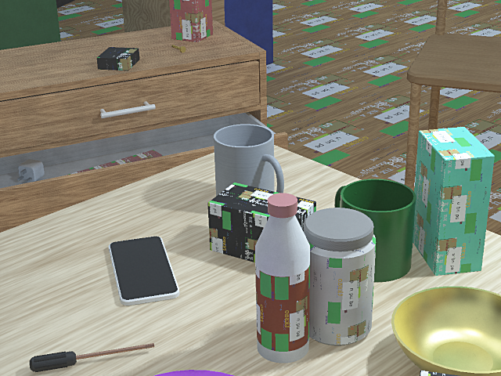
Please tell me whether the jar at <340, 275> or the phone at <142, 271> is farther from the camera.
The phone
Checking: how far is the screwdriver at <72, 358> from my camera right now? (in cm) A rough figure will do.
91 cm
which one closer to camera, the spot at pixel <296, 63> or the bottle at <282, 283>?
The bottle at <282, 283>
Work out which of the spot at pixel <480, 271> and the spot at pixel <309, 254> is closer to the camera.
The spot at pixel <309, 254>
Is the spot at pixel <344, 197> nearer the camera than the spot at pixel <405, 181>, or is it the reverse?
The spot at pixel <344, 197>
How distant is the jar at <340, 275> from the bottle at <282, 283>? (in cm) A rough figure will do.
7 cm
